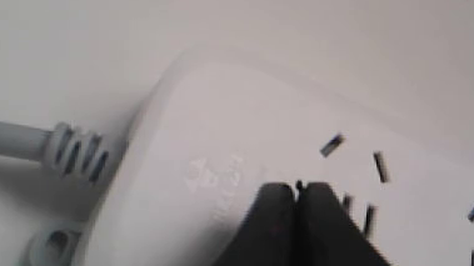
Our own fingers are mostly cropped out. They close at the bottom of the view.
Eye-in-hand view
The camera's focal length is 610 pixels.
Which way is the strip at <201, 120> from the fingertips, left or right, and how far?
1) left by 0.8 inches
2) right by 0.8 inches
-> 1) left by 0.8 inches
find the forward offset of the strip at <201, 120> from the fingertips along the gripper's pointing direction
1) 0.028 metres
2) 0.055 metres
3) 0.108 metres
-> 1) 0.028 metres
